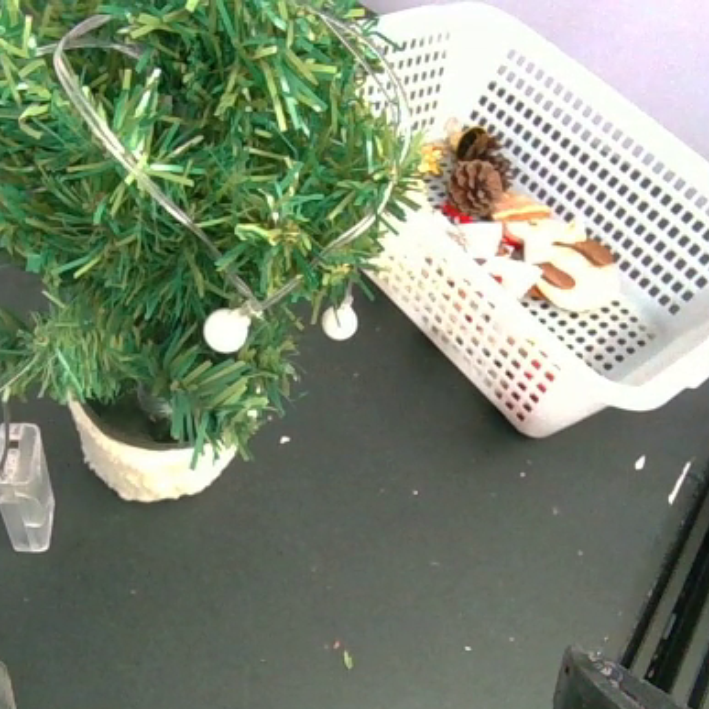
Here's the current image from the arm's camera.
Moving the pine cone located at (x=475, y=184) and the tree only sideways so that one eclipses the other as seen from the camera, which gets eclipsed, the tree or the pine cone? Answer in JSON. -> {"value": "the pine cone"}
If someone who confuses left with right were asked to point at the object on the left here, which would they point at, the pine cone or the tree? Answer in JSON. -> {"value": "the pine cone"}
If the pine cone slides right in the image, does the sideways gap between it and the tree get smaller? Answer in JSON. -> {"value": "no"}
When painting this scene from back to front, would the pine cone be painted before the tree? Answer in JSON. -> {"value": "yes"}
